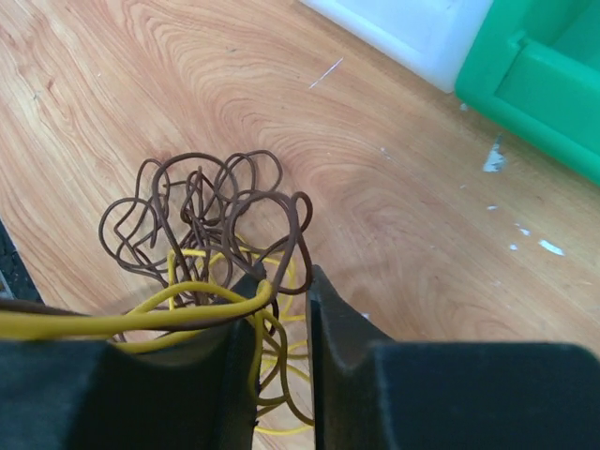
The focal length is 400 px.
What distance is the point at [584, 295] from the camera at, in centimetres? 14.9 centimetres
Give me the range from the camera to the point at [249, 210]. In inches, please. 8.2 inches
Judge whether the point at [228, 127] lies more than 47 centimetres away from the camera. no
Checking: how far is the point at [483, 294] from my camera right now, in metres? 0.161 metres
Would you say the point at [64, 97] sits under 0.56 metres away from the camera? yes
